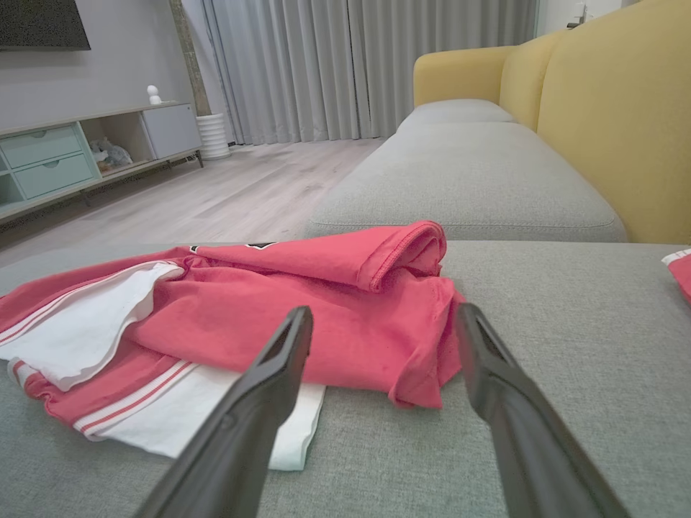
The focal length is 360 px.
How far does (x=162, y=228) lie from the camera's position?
1.76 metres

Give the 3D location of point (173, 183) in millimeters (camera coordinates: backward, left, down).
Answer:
(-2609, 1180, -519)

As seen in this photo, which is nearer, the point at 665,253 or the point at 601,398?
the point at 601,398

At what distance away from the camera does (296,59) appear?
138.00 inches

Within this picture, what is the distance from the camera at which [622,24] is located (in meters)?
0.71

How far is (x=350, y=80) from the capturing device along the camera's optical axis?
11.309ft

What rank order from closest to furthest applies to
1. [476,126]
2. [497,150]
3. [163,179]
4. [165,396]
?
[165,396], [497,150], [476,126], [163,179]

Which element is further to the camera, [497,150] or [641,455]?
[497,150]

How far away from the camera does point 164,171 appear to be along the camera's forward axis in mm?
3021

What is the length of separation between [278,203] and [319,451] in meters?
1.81

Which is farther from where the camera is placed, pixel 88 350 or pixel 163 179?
pixel 163 179

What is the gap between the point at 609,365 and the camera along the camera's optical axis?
7.76 inches

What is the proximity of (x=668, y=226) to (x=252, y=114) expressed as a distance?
392.4cm

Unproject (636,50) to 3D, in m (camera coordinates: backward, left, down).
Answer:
(-0.611, -0.530, -0.385)

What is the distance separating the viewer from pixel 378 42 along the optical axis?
10.646 feet

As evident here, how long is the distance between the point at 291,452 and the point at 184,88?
3.71m

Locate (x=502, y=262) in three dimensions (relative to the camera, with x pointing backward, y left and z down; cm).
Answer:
(-33.5, -15.3, 0.4)

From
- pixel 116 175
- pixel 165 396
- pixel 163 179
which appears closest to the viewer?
pixel 165 396

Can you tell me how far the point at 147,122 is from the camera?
2.51m

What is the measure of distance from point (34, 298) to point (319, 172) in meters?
2.25

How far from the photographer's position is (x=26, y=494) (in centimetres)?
18.3

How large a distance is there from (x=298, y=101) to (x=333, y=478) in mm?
3901

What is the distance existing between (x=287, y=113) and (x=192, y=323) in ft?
12.56
